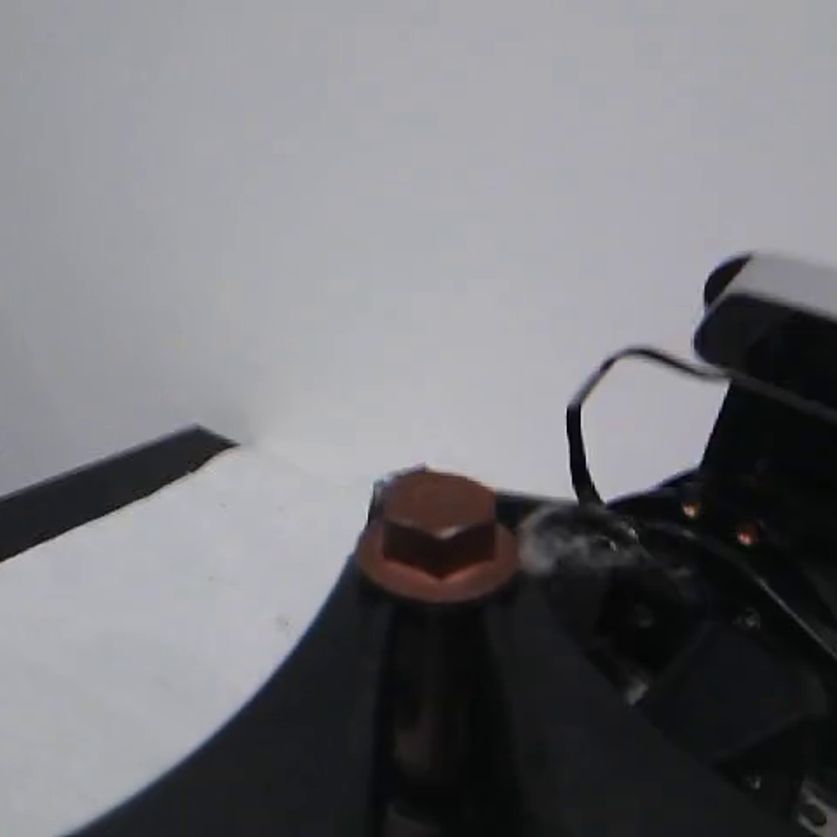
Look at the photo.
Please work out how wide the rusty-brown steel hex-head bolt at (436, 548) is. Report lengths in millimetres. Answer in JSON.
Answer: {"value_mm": 20}
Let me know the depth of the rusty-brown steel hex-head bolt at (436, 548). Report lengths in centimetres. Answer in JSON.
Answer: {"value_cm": 10.2}
